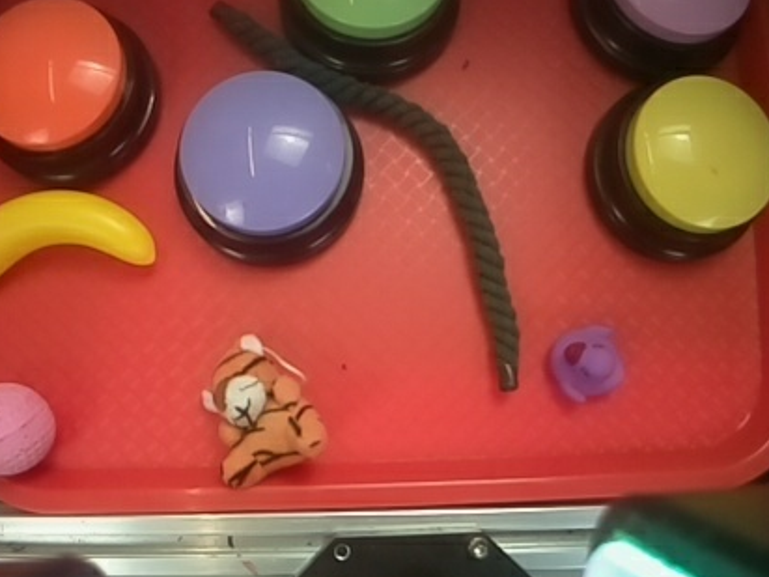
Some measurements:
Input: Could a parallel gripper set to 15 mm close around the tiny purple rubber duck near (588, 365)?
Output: no
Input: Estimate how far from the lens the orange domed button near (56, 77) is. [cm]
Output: around 26.7 cm
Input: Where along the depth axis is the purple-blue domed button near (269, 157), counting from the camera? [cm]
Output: around 26.5 cm
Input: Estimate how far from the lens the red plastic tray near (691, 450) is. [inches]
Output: around 11.8 in
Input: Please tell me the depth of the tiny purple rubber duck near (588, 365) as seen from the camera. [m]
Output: around 0.282 m
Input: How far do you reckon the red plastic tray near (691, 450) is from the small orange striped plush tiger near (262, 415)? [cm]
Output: around 21.0 cm
